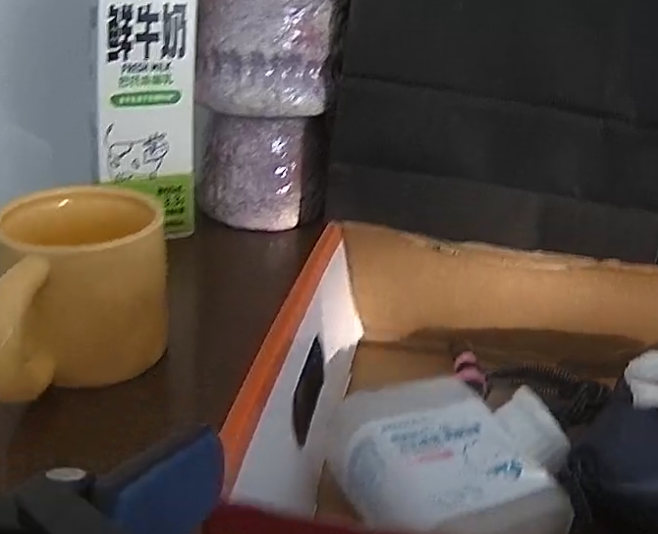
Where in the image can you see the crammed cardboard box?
[356,301]

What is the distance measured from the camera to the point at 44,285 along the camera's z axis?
0.326 meters

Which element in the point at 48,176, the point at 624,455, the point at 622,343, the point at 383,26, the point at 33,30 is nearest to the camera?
the point at 624,455

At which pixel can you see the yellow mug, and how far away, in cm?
(80,296), 33.5 cm

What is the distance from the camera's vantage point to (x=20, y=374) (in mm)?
303

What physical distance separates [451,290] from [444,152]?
15.9 cm

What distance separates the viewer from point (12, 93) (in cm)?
70.6

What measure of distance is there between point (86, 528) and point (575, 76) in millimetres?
472

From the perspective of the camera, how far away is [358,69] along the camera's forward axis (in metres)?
0.515

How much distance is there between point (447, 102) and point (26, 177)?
470mm

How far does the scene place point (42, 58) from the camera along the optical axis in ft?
2.245

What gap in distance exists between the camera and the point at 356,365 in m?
0.391

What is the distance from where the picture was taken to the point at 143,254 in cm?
35.4

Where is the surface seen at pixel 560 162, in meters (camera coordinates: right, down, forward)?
(0.164, -0.075, 0.502)

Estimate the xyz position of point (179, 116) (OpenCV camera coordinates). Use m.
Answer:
(-0.110, -0.107, 0.515)

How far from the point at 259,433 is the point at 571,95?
360 millimetres

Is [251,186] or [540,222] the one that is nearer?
[540,222]

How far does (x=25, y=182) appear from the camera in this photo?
0.739 meters

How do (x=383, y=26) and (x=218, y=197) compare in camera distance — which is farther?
(x=218, y=197)
